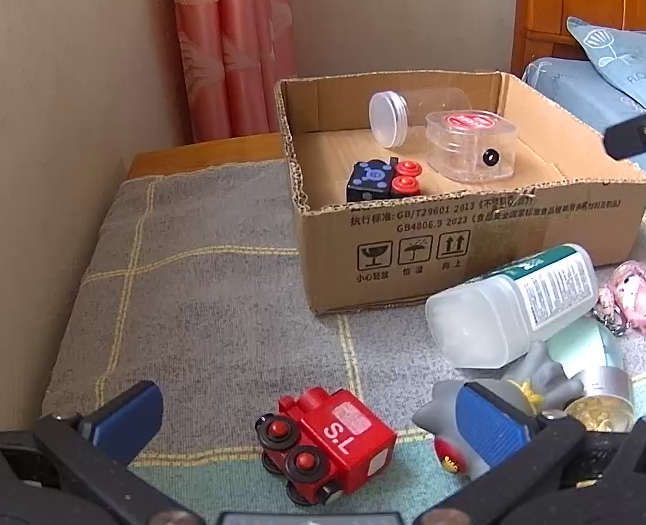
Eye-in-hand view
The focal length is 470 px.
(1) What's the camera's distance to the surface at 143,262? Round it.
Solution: roughly 33cm
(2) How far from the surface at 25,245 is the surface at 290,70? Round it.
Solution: roughly 93cm
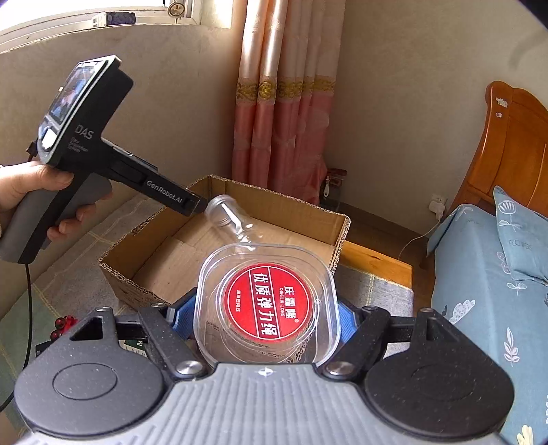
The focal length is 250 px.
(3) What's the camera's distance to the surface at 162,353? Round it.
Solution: roughly 6cm
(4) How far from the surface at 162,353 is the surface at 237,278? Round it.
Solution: roughly 6cm
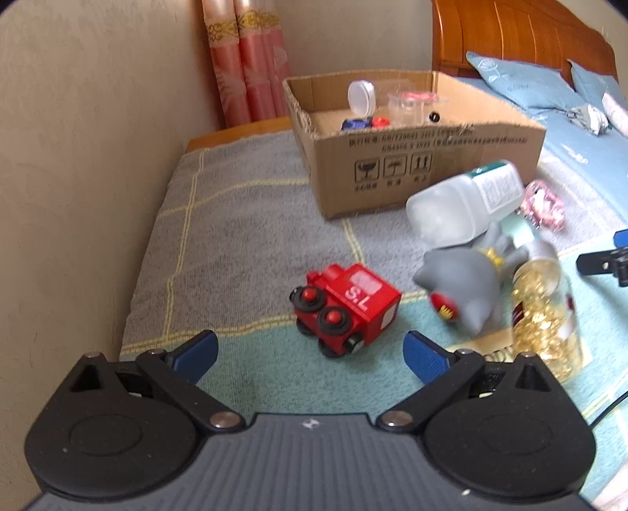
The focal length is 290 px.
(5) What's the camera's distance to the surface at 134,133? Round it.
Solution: roughly 26cm
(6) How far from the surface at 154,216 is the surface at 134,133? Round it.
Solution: roughly 10cm
